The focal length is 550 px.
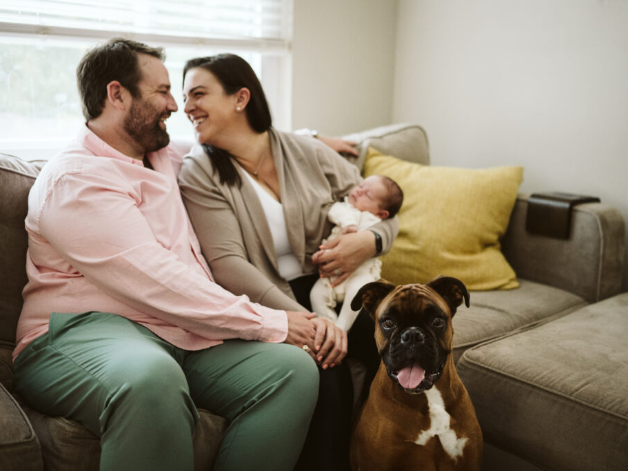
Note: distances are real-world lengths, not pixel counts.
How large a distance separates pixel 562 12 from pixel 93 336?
2286mm

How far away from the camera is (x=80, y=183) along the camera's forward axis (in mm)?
1326

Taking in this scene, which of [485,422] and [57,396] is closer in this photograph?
[57,396]

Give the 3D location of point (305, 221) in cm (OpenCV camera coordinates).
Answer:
(-3, -5, 179)

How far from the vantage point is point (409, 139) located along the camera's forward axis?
2.49m

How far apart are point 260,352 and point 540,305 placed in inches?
44.3

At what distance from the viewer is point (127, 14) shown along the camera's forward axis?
2.18m

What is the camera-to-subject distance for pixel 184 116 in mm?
2582

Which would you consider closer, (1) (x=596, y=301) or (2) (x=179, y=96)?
(1) (x=596, y=301)

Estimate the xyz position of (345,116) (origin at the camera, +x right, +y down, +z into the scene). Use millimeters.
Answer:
(167, -644, 2972)

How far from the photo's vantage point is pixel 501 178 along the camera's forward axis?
7.32 ft

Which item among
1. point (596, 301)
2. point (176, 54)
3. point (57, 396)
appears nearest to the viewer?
point (57, 396)

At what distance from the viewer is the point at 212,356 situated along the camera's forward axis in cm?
139

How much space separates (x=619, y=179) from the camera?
7.58 ft

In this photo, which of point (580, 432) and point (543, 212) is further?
point (543, 212)

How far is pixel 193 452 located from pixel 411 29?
2558mm

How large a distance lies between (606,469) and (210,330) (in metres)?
1.02

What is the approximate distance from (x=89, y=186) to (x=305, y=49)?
1668 millimetres

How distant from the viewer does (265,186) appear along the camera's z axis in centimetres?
182

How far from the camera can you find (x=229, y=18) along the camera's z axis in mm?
2441

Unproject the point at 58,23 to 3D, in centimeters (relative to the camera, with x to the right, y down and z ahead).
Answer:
(-96, -80, 205)

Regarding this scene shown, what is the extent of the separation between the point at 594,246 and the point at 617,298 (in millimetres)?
209

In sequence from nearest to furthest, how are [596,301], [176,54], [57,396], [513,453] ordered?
[57,396], [513,453], [596,301], [176,54]
